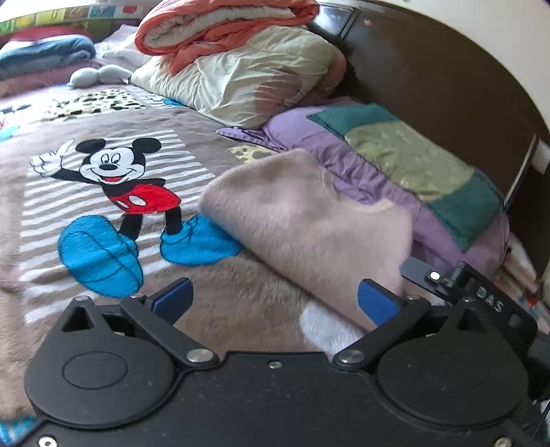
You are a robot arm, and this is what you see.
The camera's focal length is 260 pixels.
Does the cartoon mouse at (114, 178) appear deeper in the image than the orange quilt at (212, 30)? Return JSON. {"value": false}
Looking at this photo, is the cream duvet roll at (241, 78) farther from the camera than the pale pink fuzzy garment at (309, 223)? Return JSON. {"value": true}
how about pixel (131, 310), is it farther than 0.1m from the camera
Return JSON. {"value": false}
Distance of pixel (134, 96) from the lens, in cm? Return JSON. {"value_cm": 60.6}
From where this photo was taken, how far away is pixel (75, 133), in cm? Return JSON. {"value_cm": 37.0}
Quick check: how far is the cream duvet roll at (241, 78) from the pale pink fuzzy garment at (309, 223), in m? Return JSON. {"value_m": 0.457}
